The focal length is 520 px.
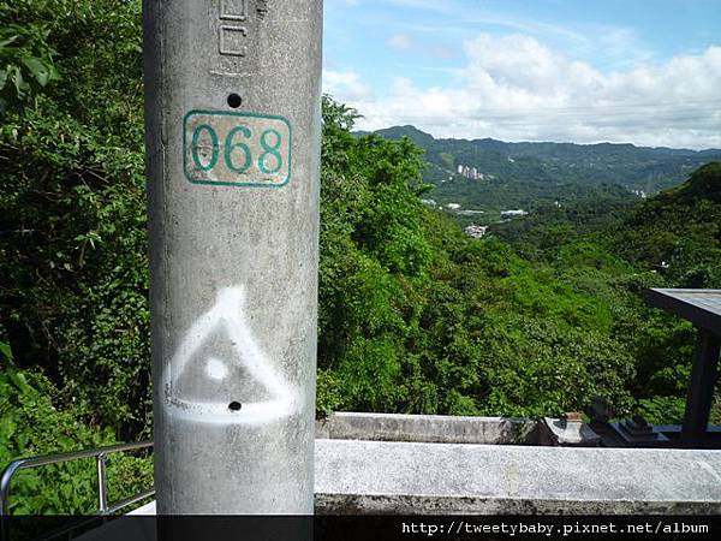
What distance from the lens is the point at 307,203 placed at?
3.86 ft

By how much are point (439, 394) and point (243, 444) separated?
11457 millimetres

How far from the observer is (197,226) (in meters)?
1.10

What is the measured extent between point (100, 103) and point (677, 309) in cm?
792

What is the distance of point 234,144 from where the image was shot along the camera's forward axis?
1093mm

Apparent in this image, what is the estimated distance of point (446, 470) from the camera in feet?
7.65

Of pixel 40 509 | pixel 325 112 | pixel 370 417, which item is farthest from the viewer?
pixel 325 112

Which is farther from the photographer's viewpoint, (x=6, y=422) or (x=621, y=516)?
(x=6, y=422)

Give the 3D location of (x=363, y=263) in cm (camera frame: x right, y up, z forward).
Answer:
(7, 14, 1123)

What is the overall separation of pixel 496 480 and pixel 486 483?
6 cm

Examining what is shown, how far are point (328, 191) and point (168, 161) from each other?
9.39 meters

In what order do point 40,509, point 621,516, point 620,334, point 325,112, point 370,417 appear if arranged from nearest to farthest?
point 621,516 < point 40,509 < point 370,417 < point 325,112 < point 620,334

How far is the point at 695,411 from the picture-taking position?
749 cm

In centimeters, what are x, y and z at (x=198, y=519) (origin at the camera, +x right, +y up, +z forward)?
(-37, -57, 119)

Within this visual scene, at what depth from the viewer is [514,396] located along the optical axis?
11.1 m

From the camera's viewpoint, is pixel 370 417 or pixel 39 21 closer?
pixel 39 21

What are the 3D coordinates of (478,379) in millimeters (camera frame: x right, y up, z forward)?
(2688, -2469, 11750)

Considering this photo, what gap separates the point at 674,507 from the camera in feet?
7.25

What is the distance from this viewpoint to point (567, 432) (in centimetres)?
830

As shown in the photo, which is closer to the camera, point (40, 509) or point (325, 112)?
point (40, 509)

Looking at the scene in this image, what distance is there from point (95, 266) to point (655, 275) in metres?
33.7

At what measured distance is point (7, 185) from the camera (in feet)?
19.5

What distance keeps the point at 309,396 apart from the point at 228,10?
0.88 meters
